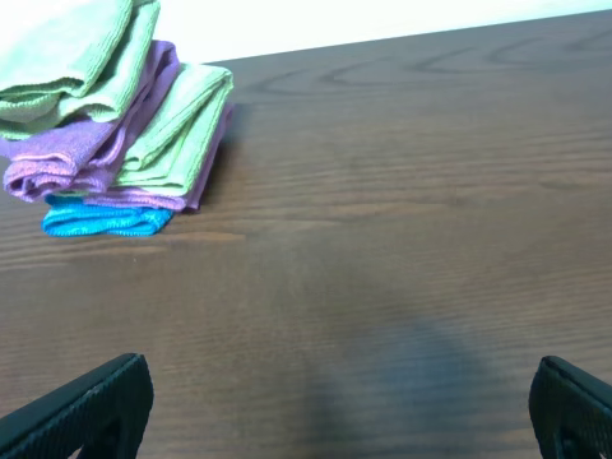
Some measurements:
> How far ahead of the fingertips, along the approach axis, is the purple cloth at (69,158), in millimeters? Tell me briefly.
Approximately 186 mm.
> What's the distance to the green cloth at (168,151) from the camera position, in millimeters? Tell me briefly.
320 mm, roughly.
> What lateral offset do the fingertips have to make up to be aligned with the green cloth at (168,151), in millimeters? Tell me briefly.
Around 130 mm left.
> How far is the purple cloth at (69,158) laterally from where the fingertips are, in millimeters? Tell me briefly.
Roughly 172 mm left.
